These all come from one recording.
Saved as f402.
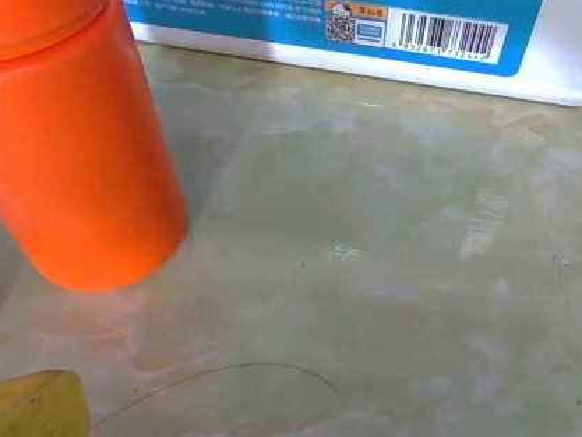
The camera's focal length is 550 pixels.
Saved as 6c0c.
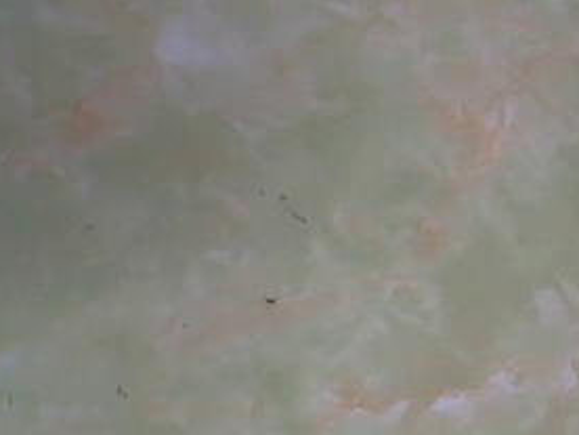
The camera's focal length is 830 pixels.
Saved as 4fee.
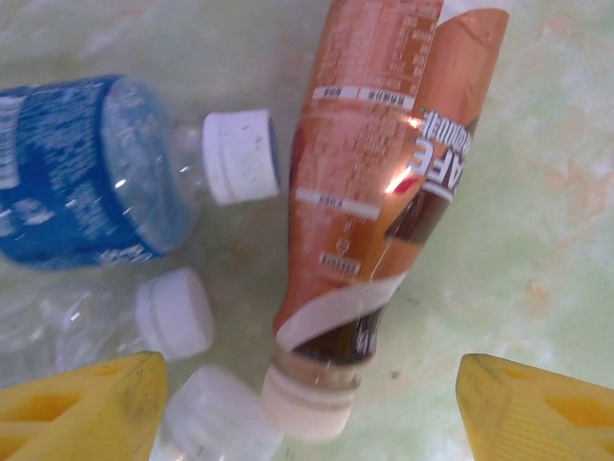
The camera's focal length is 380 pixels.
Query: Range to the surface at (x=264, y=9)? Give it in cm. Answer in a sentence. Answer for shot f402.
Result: Relative to the camera, the surface at (x=264, y=9) sits at a depth of 22.9 cm.
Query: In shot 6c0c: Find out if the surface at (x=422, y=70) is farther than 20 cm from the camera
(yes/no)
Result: Yes.
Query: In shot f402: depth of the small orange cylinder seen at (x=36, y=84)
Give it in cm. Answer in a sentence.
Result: Looking through the camera, the small orange cylinder seen at (x=36, y=84) is about 11.9 cm away.
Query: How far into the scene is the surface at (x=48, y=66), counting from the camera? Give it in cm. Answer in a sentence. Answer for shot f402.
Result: The surface at (x=48, y=66) appears at a camera distance of 11.8 cm.
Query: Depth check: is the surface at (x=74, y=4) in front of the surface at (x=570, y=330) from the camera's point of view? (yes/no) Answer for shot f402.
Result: Yes.
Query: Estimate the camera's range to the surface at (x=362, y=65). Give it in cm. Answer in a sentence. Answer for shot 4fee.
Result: The camera is separated from the surface at (x=362, y=65) by 10.6 cm.
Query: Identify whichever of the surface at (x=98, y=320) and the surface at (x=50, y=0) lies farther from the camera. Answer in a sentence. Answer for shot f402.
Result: Of the pair the surface at (x=98, y=320) and the surface at (x=50, y=0), the one farther out is the surface at (x=98, y=320).
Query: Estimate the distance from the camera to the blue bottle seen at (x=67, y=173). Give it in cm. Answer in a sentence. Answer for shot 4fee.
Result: The z-distance from the camera to the blue bottle seen at (x=67, y=173) is 10.3 cm.
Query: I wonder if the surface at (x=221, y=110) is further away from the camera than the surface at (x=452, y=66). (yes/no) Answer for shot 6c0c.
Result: No.
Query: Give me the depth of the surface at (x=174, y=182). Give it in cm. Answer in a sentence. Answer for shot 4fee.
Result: From the lens, the surface at (x=174, y=182) is about 12.1 cm away.
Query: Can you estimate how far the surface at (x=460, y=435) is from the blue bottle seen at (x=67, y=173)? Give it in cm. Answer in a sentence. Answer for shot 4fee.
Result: distance from the blue bottle seen at (x=67, y=173) to the surface at (x=460, y=435) is roughly 16.5 cm
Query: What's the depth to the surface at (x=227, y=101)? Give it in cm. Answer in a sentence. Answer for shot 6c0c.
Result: Relative to the camera, the surface at (x=227, y=101) sits at a depth of 27.7 cm.
